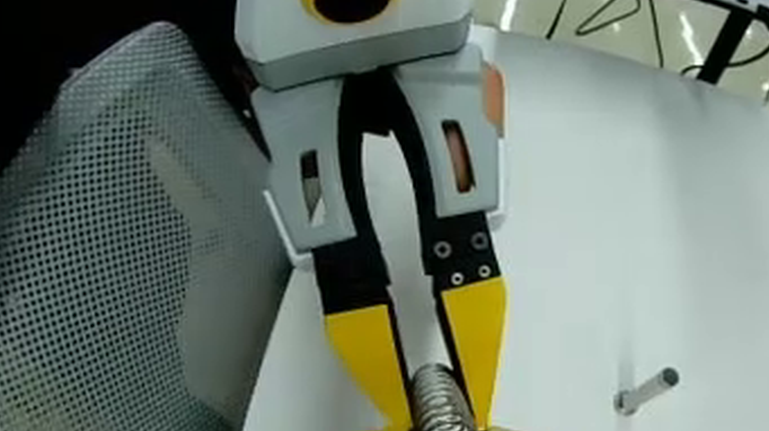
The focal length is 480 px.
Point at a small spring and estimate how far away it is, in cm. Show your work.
Pixel: (443, 407)
Edges: (416, 423), (472, 414)
Apparent size = √((472 − 416)² + (423 − 414)²) = 57 px
Real size ≈ 1.6 cm
Distance = focal length × real size / apparent size = 480 × 1.6 / 57 = 13.5 cm
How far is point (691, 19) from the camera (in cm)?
230.6
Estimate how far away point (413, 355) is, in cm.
28.2
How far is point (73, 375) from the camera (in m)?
0.167
